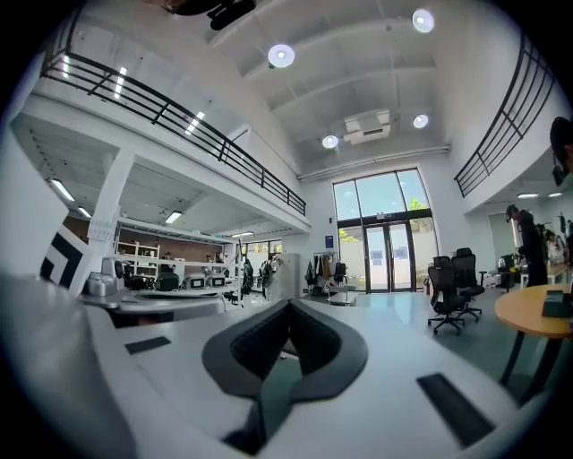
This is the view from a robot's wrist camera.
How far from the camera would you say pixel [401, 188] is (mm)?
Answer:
4199
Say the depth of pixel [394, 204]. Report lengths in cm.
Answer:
430.1
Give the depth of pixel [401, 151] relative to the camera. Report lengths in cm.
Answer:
385.9
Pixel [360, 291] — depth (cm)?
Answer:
439.1
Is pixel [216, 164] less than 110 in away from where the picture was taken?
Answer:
Yes
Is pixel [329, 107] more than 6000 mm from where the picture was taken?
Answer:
No
